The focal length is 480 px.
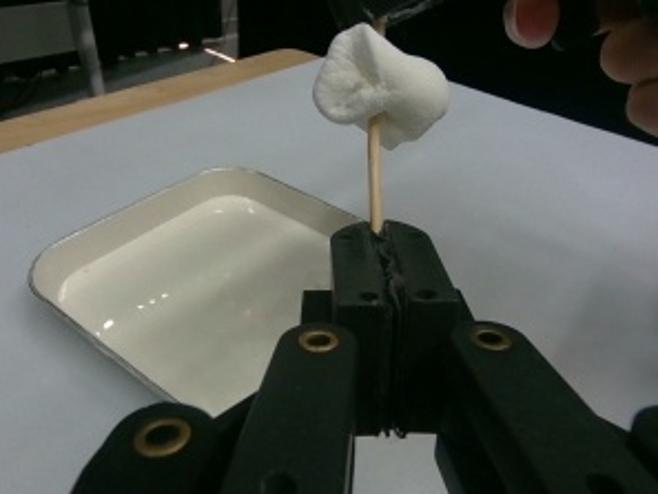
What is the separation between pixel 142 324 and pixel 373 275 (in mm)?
173

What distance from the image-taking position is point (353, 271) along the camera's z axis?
91 millimetres

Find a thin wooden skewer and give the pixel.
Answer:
(373,182)

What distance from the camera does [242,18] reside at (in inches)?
54.77

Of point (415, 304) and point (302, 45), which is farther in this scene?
point (302, 45)

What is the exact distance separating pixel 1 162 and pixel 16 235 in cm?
9.3

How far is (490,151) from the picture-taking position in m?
0.42

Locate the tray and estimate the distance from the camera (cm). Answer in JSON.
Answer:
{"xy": [43, 273], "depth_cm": 23.1}

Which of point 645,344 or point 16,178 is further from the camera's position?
point 16,178

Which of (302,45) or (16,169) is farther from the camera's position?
(302,45)

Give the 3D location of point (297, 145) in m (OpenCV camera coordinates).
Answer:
(-0.025, -0.083, 0.394)

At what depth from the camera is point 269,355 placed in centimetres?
22.2

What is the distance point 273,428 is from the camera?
0.184 feet

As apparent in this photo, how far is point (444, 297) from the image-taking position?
7.9cm

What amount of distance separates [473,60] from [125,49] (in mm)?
1848

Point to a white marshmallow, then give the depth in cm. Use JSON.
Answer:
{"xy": [377, 85], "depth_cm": 10.7}

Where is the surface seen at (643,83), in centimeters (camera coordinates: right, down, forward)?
(11.5, -6.0, 17.4)

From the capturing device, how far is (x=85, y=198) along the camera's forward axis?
0.31 m

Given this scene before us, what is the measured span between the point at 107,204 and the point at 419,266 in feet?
0.88

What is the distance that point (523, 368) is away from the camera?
0.219 ft
